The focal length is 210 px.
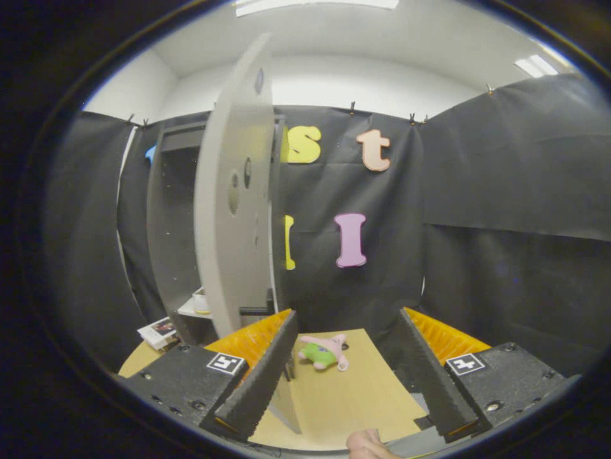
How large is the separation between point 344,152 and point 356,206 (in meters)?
0.351

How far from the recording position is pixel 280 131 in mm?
490

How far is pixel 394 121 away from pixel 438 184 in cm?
53.5

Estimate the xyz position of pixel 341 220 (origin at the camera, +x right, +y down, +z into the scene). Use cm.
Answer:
(18.4, -5.6, 106.7)

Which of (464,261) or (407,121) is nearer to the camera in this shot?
(464,261)

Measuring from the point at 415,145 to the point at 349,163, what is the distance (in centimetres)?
45.7

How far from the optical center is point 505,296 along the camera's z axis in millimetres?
502

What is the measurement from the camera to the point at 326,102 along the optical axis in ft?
3.688

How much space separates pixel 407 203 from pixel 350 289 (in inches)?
25.70

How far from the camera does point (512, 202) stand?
0.483 m

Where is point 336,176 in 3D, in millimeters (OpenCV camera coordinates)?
(153, -320, 1052)

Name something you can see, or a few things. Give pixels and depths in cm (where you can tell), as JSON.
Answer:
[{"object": "grey shoe cabinet", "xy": [170, 223], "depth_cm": 58.6}, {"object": "tan table", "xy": [351, 395]}, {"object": "small black handle", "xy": [254, 311]}, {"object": "white shelf", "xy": [192, 309], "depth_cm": 56.3}, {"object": "booklet", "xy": [157, 331]}]

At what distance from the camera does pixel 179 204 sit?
646mm

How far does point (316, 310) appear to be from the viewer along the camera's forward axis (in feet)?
3.659

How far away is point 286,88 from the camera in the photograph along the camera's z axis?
3.732 feet

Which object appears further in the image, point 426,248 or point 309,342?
point 426,248

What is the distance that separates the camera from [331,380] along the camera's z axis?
566mm

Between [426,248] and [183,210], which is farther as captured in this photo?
[426,248]
